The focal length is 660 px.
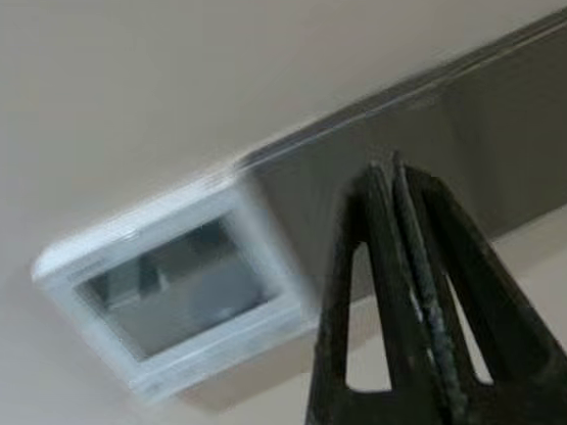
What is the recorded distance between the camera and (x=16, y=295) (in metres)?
0.287

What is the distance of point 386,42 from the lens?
254mm

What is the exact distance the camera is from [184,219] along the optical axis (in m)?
0.269

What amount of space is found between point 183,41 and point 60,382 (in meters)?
0.177

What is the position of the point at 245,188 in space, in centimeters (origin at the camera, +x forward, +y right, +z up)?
(26.8, -1.5, 1.0)

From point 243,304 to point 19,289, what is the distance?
96mm

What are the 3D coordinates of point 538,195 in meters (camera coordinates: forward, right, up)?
(0.298, 0.118, 0.008)

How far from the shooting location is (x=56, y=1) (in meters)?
0.227

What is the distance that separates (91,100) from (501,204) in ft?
0.596

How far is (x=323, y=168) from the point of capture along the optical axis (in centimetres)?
27.0

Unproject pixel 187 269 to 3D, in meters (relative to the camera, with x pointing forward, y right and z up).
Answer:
(0.280, -0.040, -0.024)

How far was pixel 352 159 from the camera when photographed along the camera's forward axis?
0.269 meters

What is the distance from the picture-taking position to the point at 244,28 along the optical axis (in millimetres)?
242

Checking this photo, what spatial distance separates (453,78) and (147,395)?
199mm

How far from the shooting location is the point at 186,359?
0.302 metres

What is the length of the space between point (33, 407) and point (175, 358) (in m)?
0.081

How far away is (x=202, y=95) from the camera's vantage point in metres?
0.254

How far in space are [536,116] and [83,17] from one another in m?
0.184
